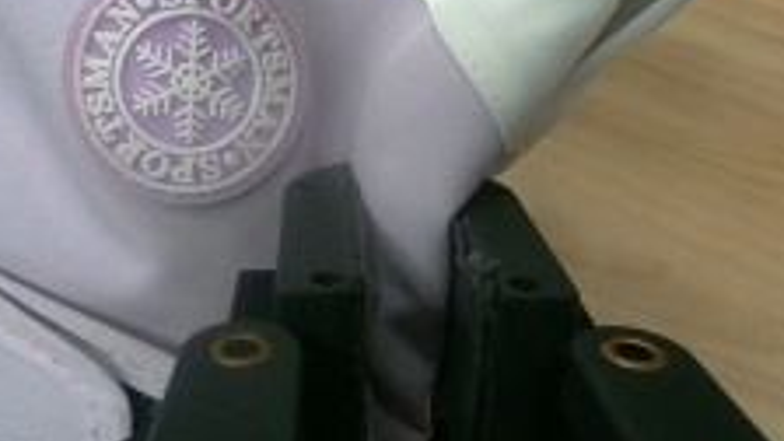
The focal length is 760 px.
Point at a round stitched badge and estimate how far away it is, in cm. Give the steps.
Position in the image: (180, 50)
Edges: (93, 145), (282, 19)
Size in the image = sqrt((282 - 93)**2 + (145 - 19)**2) = 227 px
Real size ~ 2.8 cm
Distance from the camera = focal length * real size / size in the image = 760 * 2.8 / 227 = 9.4 cm
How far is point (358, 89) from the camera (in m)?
0.10
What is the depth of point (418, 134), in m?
0.10
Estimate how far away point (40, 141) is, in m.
0.10
